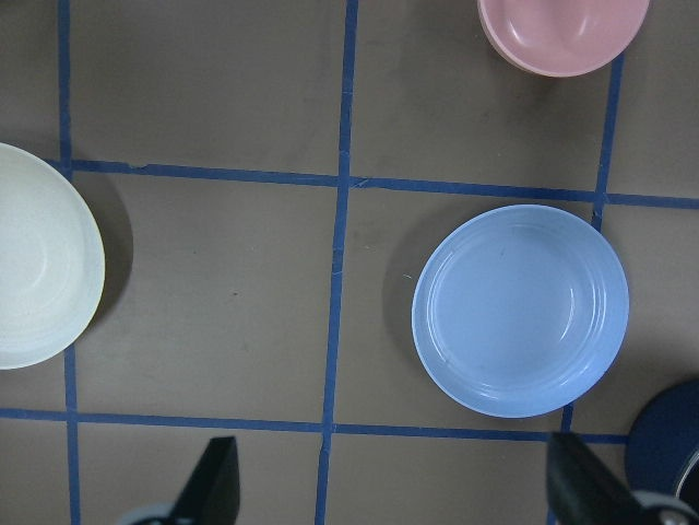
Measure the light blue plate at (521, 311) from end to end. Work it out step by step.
True size: about 20.0 cm
Opposite edges: (412, 311), (628, 311)
Apparent size = 628 - 412 = 216 px
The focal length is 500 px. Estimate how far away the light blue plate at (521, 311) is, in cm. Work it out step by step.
Distance from the camera = focal length * true size / apparent size = 500 * 20.0 / 216 = 46.3 cm
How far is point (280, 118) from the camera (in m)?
0.449
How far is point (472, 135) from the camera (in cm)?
45.7
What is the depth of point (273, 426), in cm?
49.7
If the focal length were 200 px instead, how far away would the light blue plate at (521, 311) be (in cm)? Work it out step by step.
Distance from the camera = focal length * true size / apparent size = 200 * 20.0 / 216 = 18.5 cm
